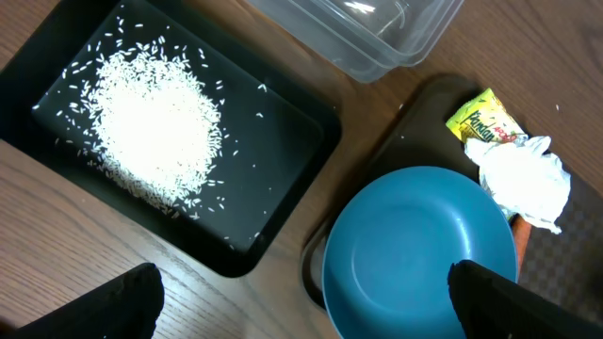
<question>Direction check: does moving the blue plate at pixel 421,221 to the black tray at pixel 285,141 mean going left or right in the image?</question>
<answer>Left.</answer>
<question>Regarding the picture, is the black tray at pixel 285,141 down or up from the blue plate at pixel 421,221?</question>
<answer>Up.</answer>
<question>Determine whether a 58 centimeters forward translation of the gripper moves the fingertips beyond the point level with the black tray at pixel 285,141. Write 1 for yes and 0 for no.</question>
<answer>1</answer>
